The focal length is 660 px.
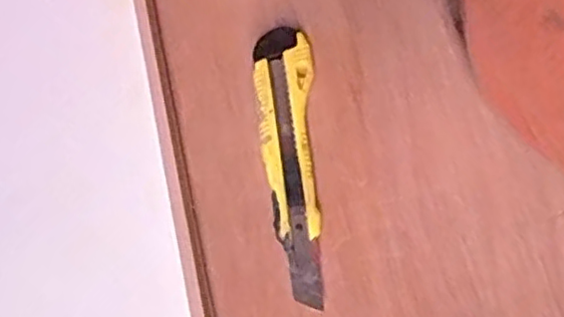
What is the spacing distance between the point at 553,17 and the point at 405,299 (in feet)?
0.685

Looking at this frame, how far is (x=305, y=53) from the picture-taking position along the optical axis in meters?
0.445

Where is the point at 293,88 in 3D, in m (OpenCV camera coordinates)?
(0.008, -0.047, 0.441)

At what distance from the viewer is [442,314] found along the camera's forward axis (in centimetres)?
41.1

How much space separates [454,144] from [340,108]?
81mm

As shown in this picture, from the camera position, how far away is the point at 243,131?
45.2cm

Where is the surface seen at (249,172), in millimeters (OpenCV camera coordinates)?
(-22, 10, 444)

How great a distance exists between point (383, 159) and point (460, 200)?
0.189 feet

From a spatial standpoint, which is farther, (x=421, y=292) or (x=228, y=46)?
(x=228, y=46)

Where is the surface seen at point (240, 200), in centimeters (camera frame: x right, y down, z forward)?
(-2.8, 2.8, 44.0)

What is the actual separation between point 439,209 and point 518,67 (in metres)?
0.139

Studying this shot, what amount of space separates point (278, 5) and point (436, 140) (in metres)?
0.150

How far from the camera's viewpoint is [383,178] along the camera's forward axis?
439mm

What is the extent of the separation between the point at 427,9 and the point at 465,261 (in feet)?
0.595

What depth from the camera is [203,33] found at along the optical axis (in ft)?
1.555

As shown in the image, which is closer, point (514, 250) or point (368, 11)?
point (514, 250)

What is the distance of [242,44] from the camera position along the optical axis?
47.2 centimetres

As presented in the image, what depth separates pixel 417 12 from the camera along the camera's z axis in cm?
47.4

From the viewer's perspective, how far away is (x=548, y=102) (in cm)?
31.4

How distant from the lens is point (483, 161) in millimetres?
442
